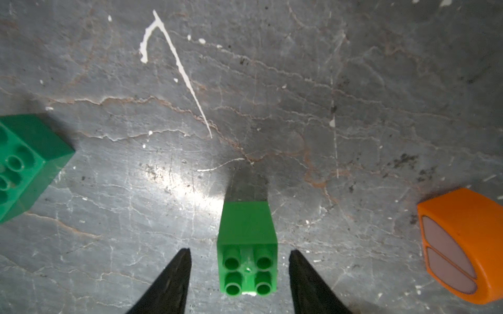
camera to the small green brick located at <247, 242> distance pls 9.0 centimeters.
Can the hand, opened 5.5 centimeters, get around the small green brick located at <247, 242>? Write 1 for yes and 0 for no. 1
